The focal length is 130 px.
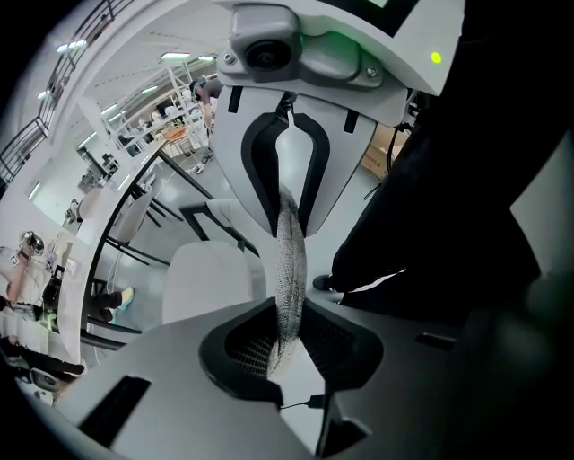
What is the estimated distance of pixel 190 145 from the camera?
179.9 cm

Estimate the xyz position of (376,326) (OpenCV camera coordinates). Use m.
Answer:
(0.041, 0.043, 0.047)

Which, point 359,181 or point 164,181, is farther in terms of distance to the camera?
point 164,181

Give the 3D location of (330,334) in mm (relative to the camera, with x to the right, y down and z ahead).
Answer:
(24, 56, 61)

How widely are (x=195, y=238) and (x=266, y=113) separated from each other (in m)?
1.449

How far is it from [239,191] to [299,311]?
0.095m

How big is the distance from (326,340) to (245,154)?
121mm

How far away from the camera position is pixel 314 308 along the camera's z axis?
8.1 centimetres

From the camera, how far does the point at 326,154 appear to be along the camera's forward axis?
0.238 feet

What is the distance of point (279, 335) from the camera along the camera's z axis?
8.1 cm

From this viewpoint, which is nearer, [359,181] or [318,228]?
[318,228]

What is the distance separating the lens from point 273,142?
0.087 meters

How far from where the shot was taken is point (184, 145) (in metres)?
1.720

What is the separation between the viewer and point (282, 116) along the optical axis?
2.71 inches

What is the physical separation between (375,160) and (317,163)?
1.579m

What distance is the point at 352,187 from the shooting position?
1.259m

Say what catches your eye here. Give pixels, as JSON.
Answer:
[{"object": "backrest", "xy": [240, 218]}]

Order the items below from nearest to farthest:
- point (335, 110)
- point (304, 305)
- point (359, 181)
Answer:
1. point (335, 110)
2. point (304, 305)
3. point (359, 181)
